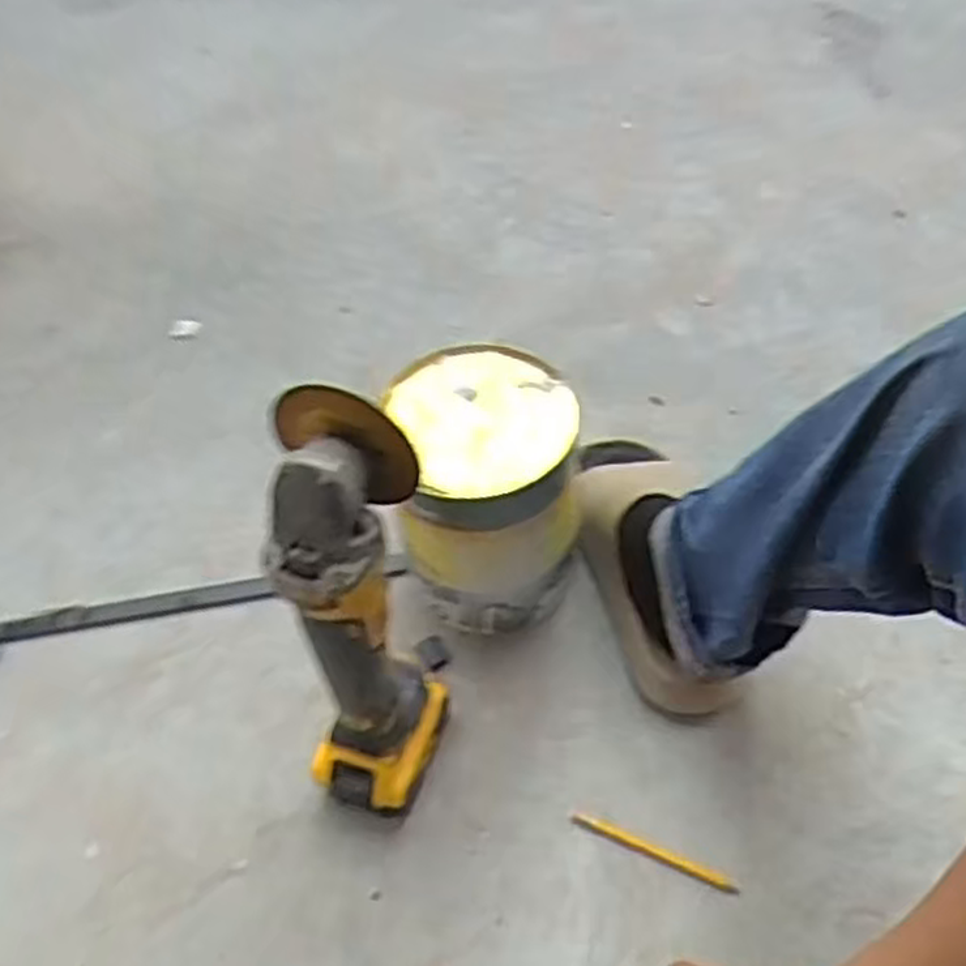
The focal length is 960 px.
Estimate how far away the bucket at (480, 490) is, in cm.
82.4
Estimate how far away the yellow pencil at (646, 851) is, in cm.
75.0
